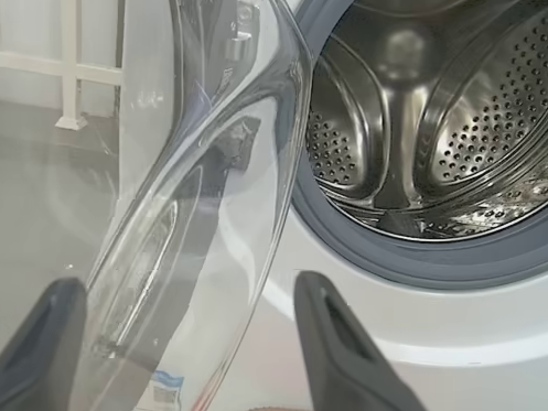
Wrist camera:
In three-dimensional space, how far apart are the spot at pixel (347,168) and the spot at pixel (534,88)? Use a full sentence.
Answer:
The spot at pixel (347,168) and the spot at pixel (534,88) sit about 9.7 inches from each other.
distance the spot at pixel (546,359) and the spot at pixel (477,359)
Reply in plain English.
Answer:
Straight-line distance, the spot at pixel (546,359) to the spot at pixel (477,359): 2.3 inches.
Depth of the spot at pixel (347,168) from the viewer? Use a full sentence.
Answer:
From the lens, the spot at pixel (347,168) is about 31.1 inches away.
